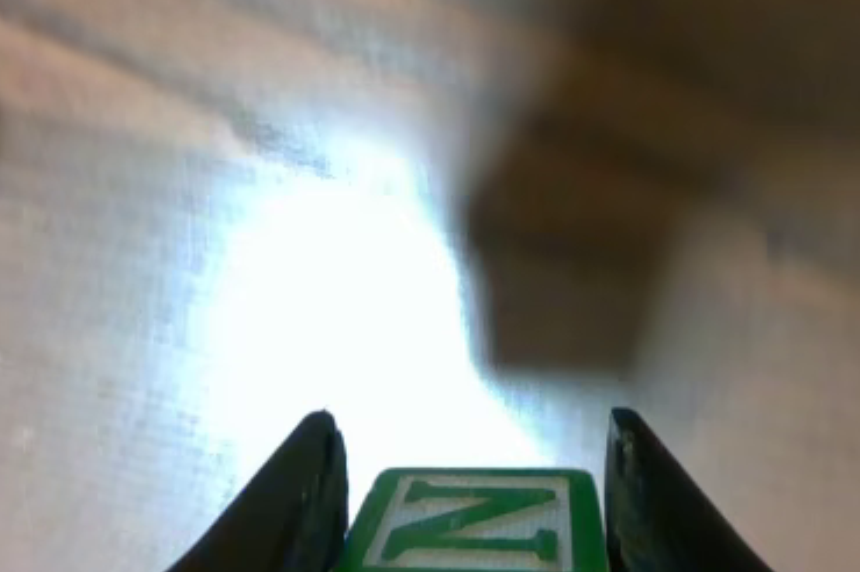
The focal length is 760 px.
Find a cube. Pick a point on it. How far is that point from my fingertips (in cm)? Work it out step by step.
Where the fingertips would meet: pixel (461, 478), depth ≈ 9.5 cm
Cube: pixel (473, 540), depth ≈ 8.0 cm
Forward = object depth - fingertip depth = 8.0 - 9.5 = -1.5 cm
Right of the fingertips ≈ 0.1 cm
Down from the fingertips ≈ 0.1 cm
Total distance = sqrt(forward^2 + right^2 + down^2) = sqrt((-1.5)^2 + 0.1^2 + 0.1^2) = 1.5 cm
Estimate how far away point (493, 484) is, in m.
0.09
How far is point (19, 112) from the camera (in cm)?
12.6
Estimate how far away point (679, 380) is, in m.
0.12
